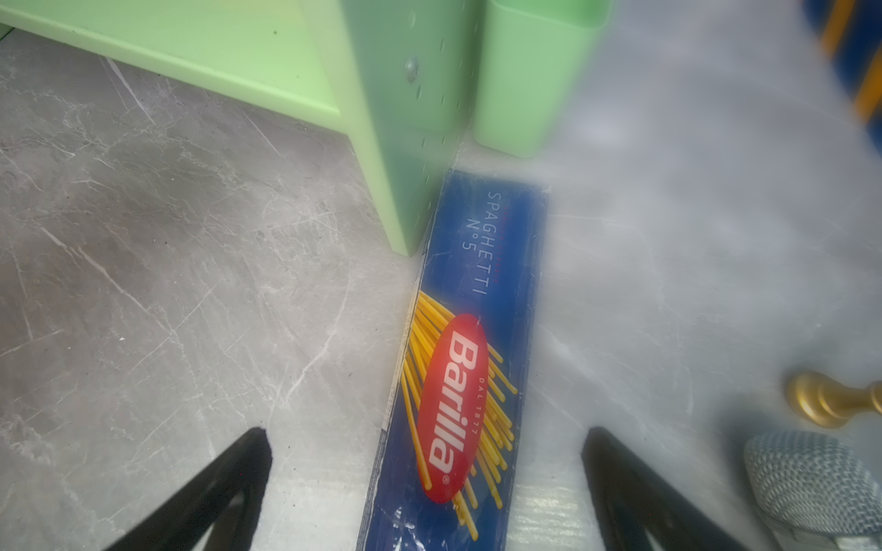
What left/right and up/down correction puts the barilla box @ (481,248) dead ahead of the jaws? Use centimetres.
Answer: right 3.3 and up 1.2
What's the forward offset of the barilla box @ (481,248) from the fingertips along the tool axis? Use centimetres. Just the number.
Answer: 11.0
